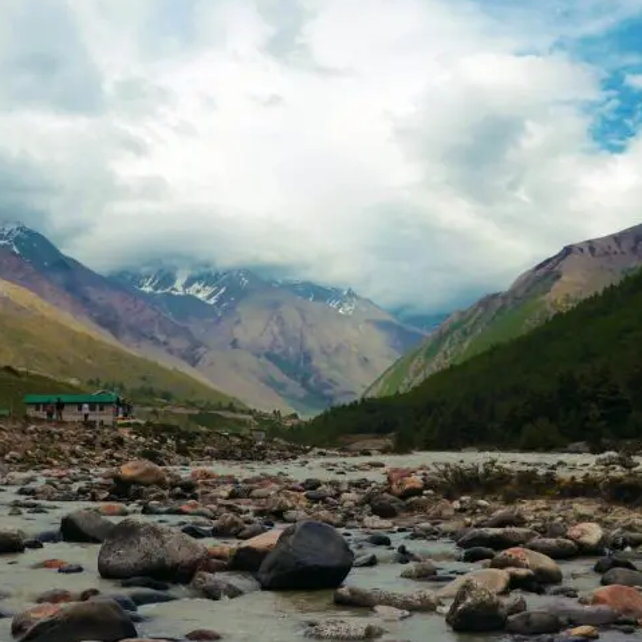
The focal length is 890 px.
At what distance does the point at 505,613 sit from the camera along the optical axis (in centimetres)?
1535

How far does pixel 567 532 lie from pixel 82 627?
51.9 feet

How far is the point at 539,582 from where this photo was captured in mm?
19042

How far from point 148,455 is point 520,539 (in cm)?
5868

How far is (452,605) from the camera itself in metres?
15.6

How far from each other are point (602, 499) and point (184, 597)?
72.2ft

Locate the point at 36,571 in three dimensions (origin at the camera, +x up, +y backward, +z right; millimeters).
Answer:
(-5664, -19906, -6416)

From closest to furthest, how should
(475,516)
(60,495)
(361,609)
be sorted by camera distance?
(361,609) < (475,516) < (60,495)

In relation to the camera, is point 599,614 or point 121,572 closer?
point 599,614

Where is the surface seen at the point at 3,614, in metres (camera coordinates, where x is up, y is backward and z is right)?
(-5.11, -15.30, -5.52)

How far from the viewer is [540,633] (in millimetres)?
14742

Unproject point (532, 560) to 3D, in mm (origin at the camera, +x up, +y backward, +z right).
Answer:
(-5353, -19924, 4718)

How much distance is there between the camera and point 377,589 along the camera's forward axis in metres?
18.5

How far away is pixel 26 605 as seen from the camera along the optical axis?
53.1ft

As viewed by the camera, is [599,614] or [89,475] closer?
[599,614]

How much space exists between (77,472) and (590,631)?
4707cm

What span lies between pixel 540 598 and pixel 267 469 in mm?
60085

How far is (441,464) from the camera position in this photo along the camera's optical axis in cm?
7973

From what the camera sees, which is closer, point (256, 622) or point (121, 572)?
point (256, 622)

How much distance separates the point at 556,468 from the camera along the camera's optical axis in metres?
61.4

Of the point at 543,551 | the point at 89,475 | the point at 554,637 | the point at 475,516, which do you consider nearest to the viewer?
the point at 554,637

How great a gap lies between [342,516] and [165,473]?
16.1 meters

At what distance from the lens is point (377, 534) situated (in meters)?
28.6
